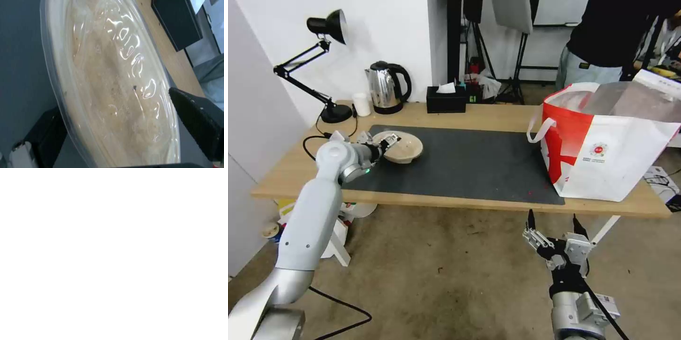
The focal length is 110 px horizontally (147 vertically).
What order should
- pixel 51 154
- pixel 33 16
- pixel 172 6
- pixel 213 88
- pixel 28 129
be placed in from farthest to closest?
pixel 213 88 → pixel 172 6 → pixel 33 16 → pixel 28 129 → pixel 51 154

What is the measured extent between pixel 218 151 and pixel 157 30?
0.364 metres

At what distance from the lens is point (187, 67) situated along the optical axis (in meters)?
0.546

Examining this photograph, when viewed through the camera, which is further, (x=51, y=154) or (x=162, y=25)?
(x=162, y=25)

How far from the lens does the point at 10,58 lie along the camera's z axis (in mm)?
104

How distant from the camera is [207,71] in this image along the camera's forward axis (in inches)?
39.06

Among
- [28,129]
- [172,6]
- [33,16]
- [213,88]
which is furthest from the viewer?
[213,88]

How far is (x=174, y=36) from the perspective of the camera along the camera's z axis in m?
0.435

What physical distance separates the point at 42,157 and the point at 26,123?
48 millimetres

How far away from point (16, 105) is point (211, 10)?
2.910 meters

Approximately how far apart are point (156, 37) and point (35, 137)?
37.8cm

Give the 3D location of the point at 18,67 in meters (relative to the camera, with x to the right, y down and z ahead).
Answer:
(-0.089, -0.013, 0.106)

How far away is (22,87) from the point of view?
0.346 ft

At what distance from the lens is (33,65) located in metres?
0.115

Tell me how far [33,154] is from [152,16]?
1.346ft

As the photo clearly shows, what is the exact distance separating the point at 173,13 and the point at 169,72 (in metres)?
0.150

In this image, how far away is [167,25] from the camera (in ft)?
1.358

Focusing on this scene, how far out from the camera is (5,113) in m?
0.095

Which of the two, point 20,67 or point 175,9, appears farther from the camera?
point 175,9

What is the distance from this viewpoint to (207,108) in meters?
0.081

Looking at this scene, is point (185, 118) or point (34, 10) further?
point (34, 10)

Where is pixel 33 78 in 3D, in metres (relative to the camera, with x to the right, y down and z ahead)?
(-0.079, -0.006, 0.113)

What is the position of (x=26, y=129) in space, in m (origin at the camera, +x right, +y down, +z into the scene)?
(-0.077, 0.029, 0.102)
